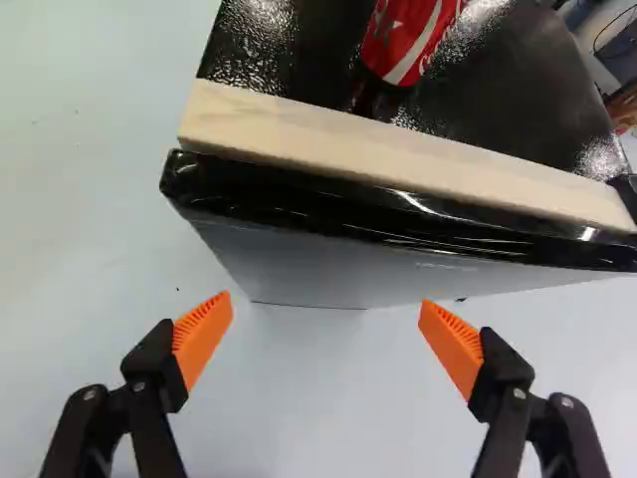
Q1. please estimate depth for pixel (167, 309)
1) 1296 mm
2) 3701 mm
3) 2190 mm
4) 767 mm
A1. 4) 767 mm

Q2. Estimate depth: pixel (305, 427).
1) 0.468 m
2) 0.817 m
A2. 2) 0.817 m

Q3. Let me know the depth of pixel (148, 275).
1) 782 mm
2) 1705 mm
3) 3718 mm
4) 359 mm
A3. 1) 782 mm

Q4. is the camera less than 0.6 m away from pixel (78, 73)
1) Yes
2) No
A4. 2) No

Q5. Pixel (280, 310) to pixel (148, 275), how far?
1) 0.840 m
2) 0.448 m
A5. 2) 0.448 m

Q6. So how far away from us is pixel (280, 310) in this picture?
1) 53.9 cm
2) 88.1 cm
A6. 2) 88.1 cm

